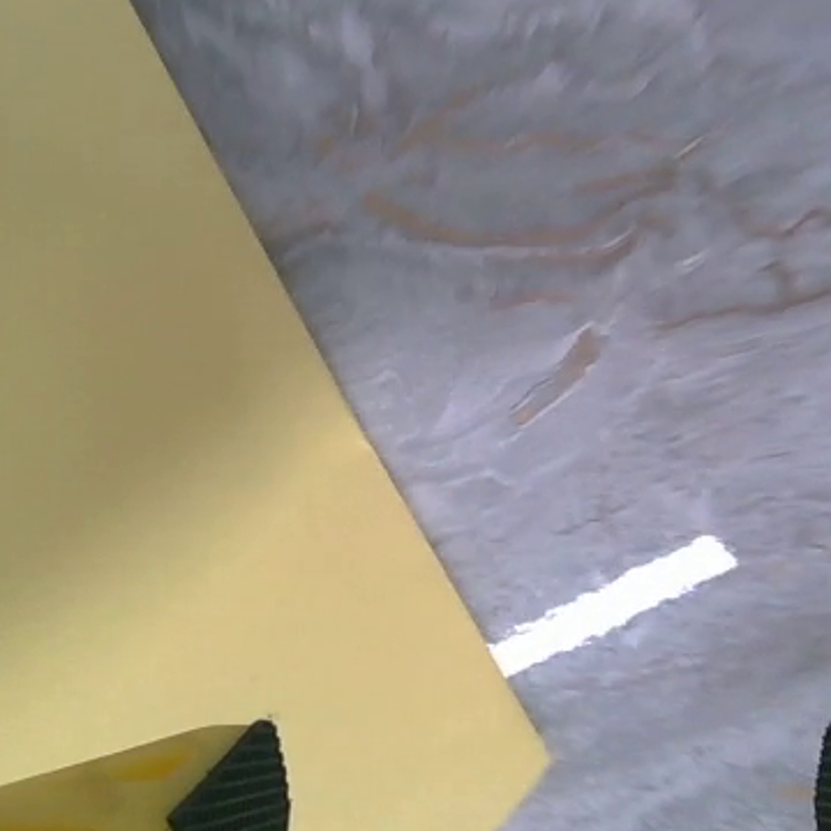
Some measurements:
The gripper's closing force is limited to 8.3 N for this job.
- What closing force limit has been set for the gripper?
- The closing force limit is 8.3 N.
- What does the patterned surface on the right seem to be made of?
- It looks like polished marble or a marble-effect material.
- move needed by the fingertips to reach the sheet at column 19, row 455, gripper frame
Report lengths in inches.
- left 3.5 inches / up 0.1 inches / forward 2.6 inches
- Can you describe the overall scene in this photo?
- A flat, plain yellow item covers the left side of the view, resting on a grey surface with brownish veins. A bright white strip of reflected light shows on the surface, and dark ribbed gripper tips appear near the bottom edge.
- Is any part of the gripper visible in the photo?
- Yes, parts of the gripper can be seen near the bottom of the photo.
